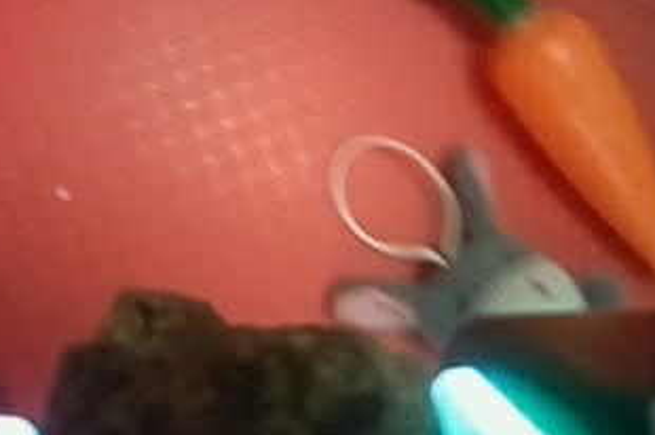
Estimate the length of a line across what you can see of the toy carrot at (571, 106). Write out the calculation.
Physical span ≈ 3.0 cm
Opposite edges: (530, 138), (618, 72)
Span in the image = √((618 - 530)² + (138 - 72)²) = 110 px
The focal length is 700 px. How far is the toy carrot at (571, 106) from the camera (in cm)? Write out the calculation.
Depth = focal length × physical span / span in the image = 700 × 3.0 / 110 = 19.1 cm
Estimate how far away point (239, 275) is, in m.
0.195
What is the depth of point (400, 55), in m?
0.202
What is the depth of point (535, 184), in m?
0.206
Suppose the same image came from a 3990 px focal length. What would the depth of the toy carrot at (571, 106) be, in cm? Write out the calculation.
Depth = focal length × physical span / span in the image = 3990 × 3.0 / 110 = 108.8 cm
